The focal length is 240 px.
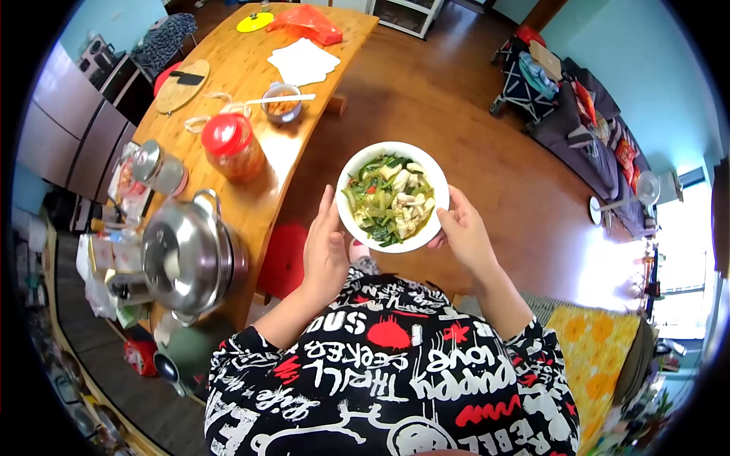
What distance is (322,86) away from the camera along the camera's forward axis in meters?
0.783

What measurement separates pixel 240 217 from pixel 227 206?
0.060 m

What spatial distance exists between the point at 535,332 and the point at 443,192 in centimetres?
29.8

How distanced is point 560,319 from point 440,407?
0.718 metres

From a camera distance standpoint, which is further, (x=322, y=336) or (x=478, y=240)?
(x=478, y=240)

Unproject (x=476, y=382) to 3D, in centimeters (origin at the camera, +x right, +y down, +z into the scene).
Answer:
(11.3, 18.0, 19.1)

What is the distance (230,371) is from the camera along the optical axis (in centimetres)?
21.5

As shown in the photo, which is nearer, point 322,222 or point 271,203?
point 322,222

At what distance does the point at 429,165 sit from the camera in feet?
1.215

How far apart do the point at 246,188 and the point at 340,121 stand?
3.678ft

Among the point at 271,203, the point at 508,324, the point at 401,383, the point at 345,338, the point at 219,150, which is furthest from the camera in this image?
the point at 271,203

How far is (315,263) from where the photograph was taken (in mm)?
326

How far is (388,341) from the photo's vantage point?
0.254 meters

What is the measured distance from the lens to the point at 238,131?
0.519 m

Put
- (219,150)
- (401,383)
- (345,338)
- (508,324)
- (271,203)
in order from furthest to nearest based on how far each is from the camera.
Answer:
(271,203), (219,150), (508,324), (345,338), (401,383)

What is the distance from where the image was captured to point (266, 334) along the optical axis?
313 millimetres

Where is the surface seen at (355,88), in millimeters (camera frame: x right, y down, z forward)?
(-141, -1067, 1741)

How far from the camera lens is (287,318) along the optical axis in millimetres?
319

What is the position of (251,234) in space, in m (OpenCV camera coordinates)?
(-0.370, 0.053, 0.652)

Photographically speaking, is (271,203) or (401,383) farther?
(271,203)

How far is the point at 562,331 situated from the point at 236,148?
112.6 centimetres

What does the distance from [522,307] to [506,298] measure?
0.136 ft

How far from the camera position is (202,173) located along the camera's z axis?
2.173 feet
